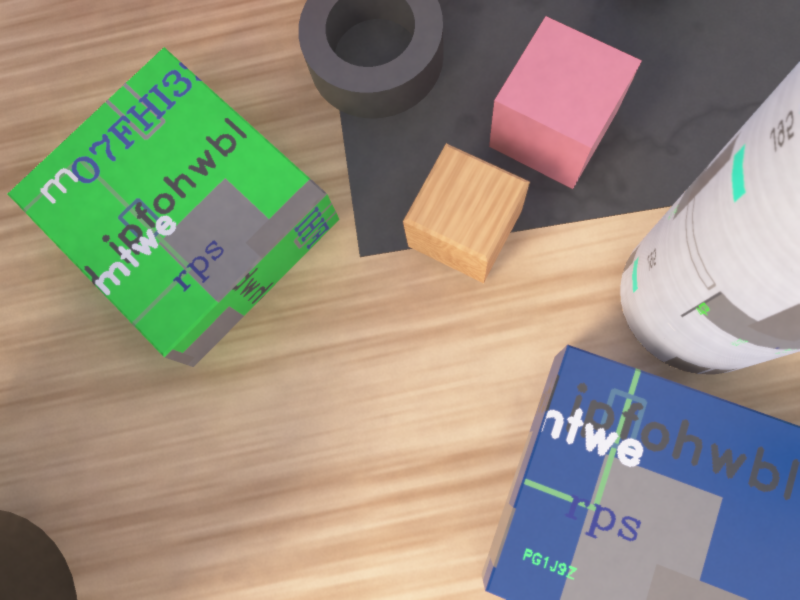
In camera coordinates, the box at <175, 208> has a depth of 9.0 inches.
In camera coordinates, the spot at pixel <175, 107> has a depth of 9.3 inches.
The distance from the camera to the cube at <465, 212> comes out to 8.5 inches.
